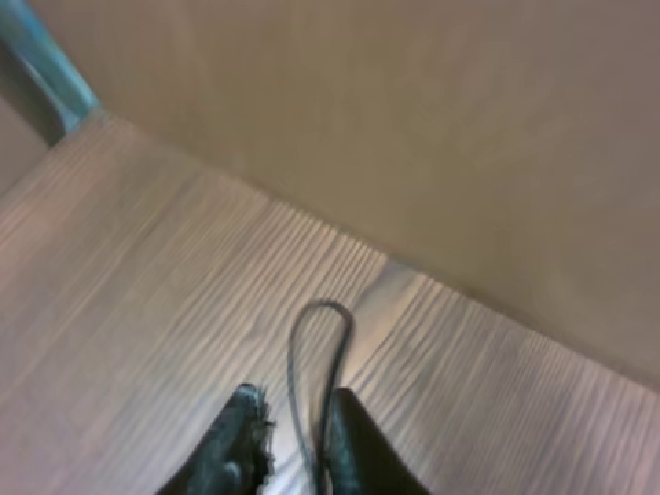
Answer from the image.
Q: Between pixel (264, 135) and pixel (629, 407), what's the distance, in centimetres?
A: 31.9
Q: which is nearer, pixel (99, 406) or pixel (600, 169)
A: pixel (600, 169)
Q: Could you estimate how far pixel (290, 293) is from the camera, in centimetres?
A: 37.4
Q: How far does the camera sit from pixel (640, 437), in centimetres?
A: 30.8
Q: How much is the distance from pixel (600, 169) to pixel (99, 406), in centimetres?
A: 37.0
